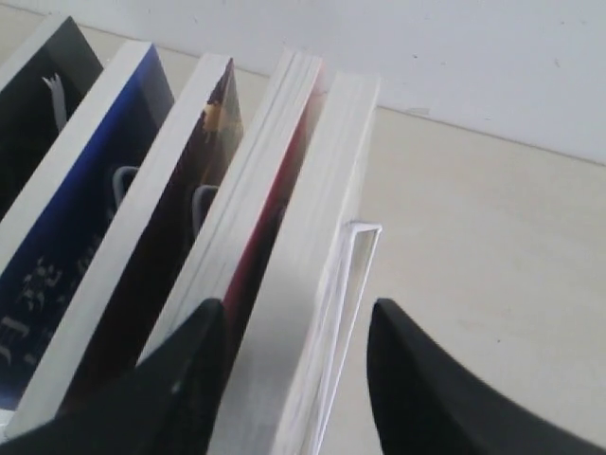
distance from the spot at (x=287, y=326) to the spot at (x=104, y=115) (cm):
11.1
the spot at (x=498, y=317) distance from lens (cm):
33.4
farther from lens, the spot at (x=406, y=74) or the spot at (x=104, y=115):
spot at (x=406, y=74)
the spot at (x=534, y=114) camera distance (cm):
36.8
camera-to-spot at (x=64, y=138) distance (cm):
17.0
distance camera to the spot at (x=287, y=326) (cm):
12.9
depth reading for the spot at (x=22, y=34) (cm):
51.0
